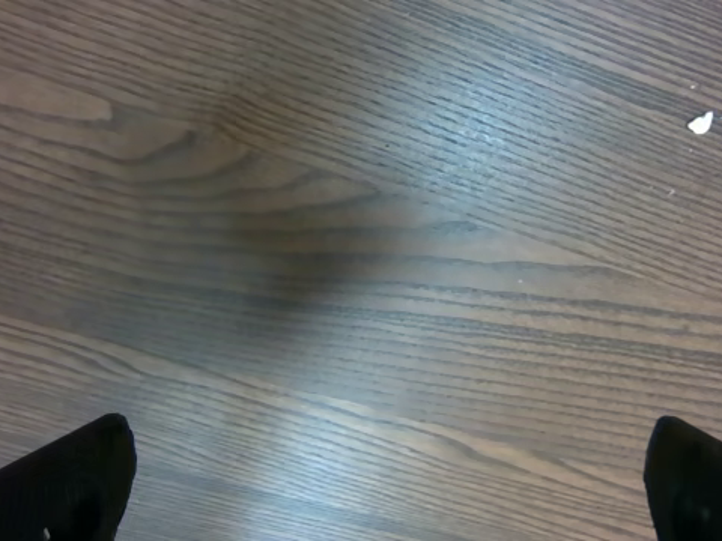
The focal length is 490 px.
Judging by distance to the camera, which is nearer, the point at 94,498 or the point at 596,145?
the point at 94,498

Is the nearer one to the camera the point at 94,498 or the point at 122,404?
the point at 94,498

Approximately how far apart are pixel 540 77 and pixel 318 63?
108 millimetres

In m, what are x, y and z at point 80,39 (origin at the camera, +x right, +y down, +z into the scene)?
(-0.129, -0.106, 0.229)

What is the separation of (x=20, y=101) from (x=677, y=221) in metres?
0.337

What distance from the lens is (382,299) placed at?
0.872 ft

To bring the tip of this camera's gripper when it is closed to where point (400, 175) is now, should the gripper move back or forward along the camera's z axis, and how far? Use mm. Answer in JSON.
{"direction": "forward", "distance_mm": 152}

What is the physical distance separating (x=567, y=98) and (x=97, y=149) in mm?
233

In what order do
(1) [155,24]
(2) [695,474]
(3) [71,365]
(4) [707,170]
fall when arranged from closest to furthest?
(2) [695,474] → (1) [155,24] → (4) [707,170] → (3) [71,365]

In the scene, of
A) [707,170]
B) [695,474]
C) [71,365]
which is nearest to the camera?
[695,474]

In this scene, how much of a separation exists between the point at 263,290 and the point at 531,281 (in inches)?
5.72

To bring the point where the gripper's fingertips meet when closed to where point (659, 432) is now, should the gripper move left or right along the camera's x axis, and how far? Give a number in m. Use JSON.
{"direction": "right", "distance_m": 0.050}

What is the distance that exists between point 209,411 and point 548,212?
0.714 ft

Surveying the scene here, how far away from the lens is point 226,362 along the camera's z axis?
0.899 feet

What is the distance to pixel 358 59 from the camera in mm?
232

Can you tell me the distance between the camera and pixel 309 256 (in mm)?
258

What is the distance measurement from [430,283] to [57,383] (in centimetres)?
21.4

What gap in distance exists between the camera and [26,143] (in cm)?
24.1

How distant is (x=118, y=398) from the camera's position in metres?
0.279

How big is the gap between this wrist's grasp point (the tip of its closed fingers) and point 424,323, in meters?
0.178

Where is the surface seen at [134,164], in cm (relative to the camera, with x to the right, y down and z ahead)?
(-11.1, -5.2, 24.4)

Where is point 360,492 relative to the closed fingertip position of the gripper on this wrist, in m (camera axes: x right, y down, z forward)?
(-0.003, 0.103, 0.205)

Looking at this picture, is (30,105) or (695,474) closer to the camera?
(695,474)

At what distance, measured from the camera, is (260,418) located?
0.933 ft

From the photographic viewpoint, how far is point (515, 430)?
29.0cm

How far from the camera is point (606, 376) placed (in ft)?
0.921

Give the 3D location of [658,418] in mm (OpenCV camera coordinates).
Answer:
(182, 91, 289)
